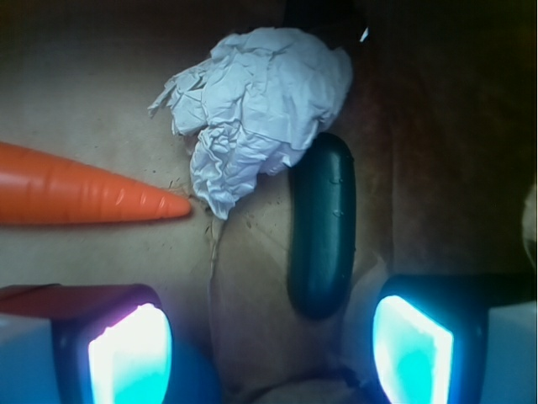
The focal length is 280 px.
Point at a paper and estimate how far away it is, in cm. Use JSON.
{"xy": [271, 87], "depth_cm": 6.8}
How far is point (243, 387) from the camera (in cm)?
10.9
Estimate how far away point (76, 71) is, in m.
0.099
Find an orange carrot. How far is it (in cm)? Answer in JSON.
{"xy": [45, 188], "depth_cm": 8.1}
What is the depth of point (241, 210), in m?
0.113
